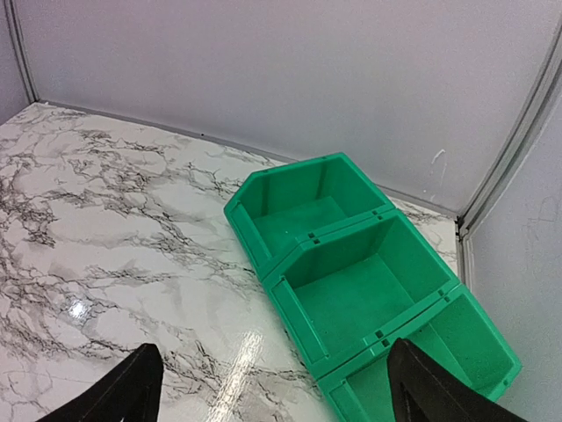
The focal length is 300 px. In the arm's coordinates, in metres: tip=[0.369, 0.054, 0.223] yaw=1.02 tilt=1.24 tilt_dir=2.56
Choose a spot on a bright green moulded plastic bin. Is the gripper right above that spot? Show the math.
Bright green moulded plastic bin: at (320, 195)
Going straight down, the gripper lands at: (255, 419)
Offset right in the picture ≈ 0.090 m
Offset up in the picture ≈ 0.304 m
Picture right, in the arm's axes = (cos(yaw), sin(yaw)) = (cos(1.02), sin(1.02)) = (0.523, 0.852)
Picture up, in the arm's axes = (-sin(yaw), cos(yaw)) = (-0.852, 0.523)
Move = offset right × picture right + offset up × picture up = 0.090 × (0.523, 0.852) + 0.304 × (-0.852, 0.523) = (-0.212, 0.236) m
Goal = tip + move = (0.369, 0.054) + (-0.212, 0.236) = (0.157, 0.290) m
Length of the move = √((-0.212)² + 0.236²) = 0.317 m
Lined up (within 0.02 m)? 0.317 ≥ 0.02, so no
